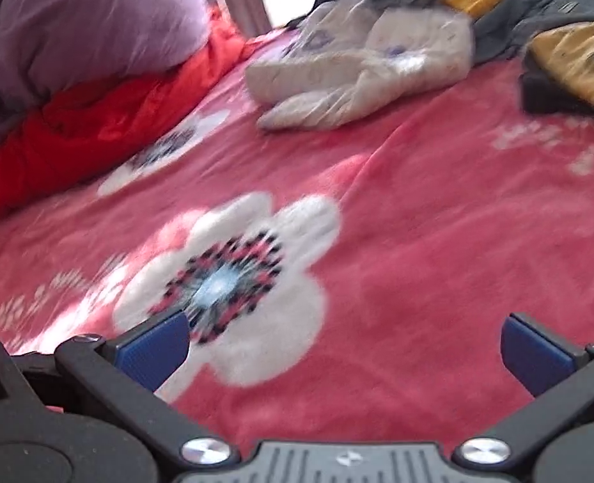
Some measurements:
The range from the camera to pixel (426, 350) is 0.271 metres.
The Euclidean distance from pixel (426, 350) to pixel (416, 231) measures 0.110 metres.
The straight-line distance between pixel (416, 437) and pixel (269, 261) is 0.202 metres.
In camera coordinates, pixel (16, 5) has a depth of 0.621 metres.
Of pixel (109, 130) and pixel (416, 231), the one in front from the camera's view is pixel (416, 231).
